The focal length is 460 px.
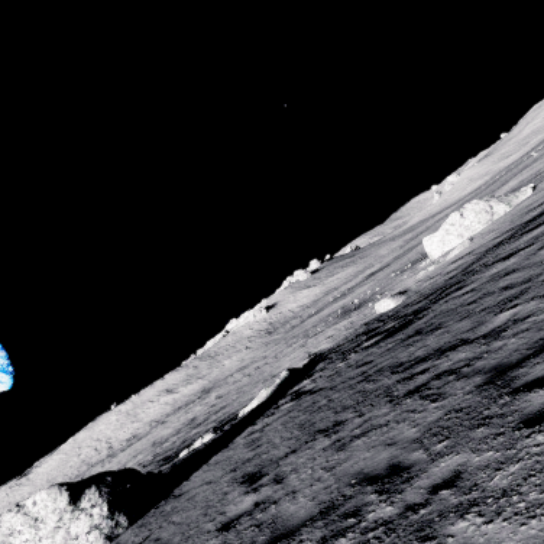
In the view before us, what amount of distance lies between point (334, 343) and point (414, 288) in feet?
19.8

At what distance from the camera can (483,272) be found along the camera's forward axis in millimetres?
16888

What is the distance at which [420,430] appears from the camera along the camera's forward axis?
6934 mm

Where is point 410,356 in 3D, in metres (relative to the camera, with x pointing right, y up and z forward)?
(3.78, -2.28, 12.16)

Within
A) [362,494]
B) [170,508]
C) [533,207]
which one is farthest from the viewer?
[533,207]

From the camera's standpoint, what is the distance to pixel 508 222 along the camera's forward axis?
87.7ft

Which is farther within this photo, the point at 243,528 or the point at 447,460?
the point at 243,528

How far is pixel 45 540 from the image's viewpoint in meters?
13.1

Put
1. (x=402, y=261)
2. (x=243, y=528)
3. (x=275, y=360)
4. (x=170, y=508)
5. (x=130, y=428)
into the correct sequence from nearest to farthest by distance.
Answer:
(x=243, y=528) → (x=170, y=508) → (x=275, y=360) → (x=402, y=261) → (x=130, y=428)

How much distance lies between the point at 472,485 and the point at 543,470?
798mm

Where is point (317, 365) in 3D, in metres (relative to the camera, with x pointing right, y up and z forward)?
(2.51, -4.75, 23.83)

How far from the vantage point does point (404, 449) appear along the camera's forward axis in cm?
664

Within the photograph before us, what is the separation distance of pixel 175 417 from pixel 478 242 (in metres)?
42.5

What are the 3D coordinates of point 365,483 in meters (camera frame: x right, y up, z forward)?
(1.33, -2.91, 6.40)

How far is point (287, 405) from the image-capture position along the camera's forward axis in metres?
17.2

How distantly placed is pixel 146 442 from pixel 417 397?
50.7 meters

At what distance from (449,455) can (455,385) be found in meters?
2.51

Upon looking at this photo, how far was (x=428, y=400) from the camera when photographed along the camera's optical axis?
26.2 feet

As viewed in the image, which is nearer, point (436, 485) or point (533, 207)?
point (436, 485)

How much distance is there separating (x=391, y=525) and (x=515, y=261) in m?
12.8

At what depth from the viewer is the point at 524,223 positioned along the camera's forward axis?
22.2 m

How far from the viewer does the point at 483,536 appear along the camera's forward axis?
12.7ft

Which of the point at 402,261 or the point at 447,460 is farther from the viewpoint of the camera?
the point at 402,261
